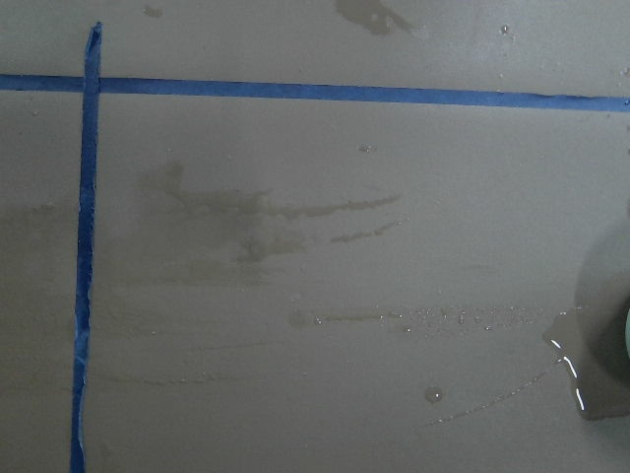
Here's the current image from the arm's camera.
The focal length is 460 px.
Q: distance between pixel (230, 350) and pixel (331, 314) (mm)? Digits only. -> 69
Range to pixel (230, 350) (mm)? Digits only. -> 296
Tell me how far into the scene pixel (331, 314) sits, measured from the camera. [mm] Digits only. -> 300
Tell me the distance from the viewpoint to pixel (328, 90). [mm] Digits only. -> 302
